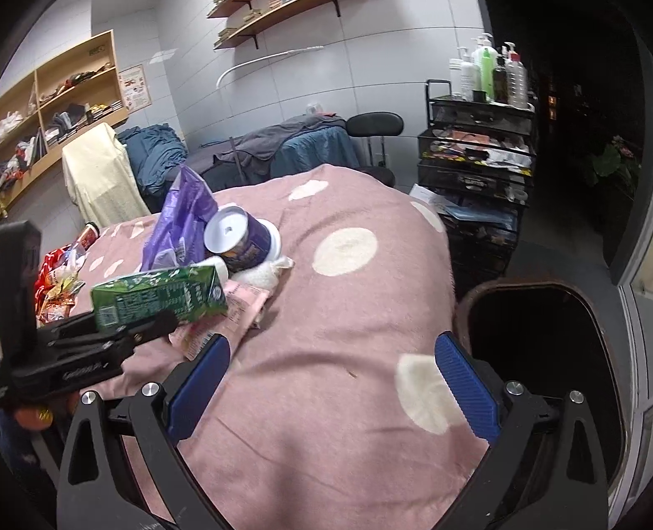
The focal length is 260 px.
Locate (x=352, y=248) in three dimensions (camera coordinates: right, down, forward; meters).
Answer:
(0.027, -0.017, 0.264)

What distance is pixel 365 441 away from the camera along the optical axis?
0.385 ft

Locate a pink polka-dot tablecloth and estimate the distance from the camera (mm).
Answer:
(361, 312), 196 mm

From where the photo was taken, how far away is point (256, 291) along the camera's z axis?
0.259 metres

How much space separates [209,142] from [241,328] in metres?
2.620

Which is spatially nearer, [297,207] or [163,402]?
[163,402]

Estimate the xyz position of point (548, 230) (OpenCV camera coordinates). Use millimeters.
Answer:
(1560, -247, 1280)

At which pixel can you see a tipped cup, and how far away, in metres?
[240, 242], 0.269 metres

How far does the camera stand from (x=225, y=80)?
159.3 centimetres

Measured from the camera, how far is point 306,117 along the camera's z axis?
3.822 feet

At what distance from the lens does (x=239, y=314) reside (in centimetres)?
23.7

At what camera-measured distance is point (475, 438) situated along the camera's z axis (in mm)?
119

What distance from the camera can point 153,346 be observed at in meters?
0.220

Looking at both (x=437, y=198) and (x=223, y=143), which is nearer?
(x=437, y=198)

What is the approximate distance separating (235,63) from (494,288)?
217.3cm

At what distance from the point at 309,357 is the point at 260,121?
1971 mm

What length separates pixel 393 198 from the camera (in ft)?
1.129

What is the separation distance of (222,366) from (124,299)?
10.4 centimetres

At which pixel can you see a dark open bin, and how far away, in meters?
(539, 329), 0.267 meters
